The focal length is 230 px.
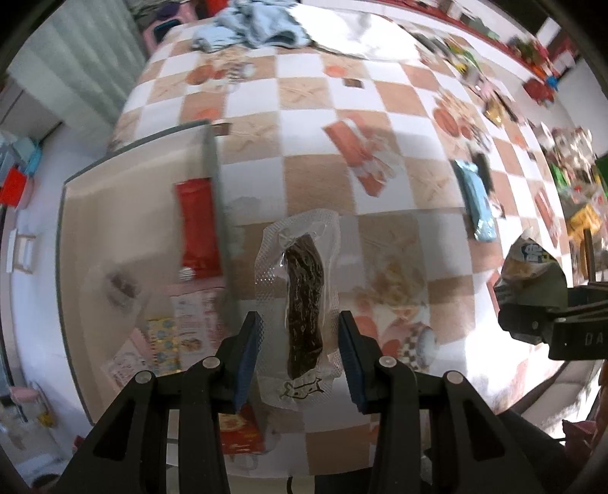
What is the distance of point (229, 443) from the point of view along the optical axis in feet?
0.44

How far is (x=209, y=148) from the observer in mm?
203

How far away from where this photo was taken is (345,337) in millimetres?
98

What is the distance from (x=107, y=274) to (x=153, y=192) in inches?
3.94

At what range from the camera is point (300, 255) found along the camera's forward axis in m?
0.12

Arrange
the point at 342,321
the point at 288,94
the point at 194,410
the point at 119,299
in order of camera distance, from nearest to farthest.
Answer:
1. the point at 194,410
2. the point at 342,321
3. the point at 119,299
4. the point at 288,94

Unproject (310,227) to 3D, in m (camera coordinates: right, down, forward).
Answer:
(0.006, -0.016, 0.117)

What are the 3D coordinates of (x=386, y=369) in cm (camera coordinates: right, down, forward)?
(3.1, 3.9, 7.2)

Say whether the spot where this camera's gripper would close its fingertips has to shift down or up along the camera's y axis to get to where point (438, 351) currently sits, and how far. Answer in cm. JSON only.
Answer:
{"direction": "down", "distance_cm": 5.5}

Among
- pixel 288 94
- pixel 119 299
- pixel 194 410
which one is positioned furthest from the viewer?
pixel 288 94

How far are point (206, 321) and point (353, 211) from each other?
0.505ft

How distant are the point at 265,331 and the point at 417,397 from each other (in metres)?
0.08

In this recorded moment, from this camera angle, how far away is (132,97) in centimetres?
22.4

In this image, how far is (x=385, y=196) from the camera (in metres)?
0.20

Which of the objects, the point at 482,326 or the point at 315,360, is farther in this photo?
the point at 482,326

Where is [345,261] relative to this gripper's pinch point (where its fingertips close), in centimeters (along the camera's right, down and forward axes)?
(3.9, -3.2, 6.5)

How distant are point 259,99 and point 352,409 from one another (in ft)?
1.10

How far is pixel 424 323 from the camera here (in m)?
0.19

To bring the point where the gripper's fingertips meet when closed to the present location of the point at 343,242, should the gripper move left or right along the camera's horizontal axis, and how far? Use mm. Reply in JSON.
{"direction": "right", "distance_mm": 38}

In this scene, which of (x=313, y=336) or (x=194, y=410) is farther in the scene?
(x=313, y=336)

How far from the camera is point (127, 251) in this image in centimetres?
19.0

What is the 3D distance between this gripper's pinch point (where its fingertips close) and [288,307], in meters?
0.02

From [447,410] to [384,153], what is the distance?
0.23 m

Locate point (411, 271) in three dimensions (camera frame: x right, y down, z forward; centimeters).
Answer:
(10.1, 1.2, 19.5)

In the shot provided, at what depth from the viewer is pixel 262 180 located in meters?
0.21

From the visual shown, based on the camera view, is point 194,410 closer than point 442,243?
Yes

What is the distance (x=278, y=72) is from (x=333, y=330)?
11.91 inches
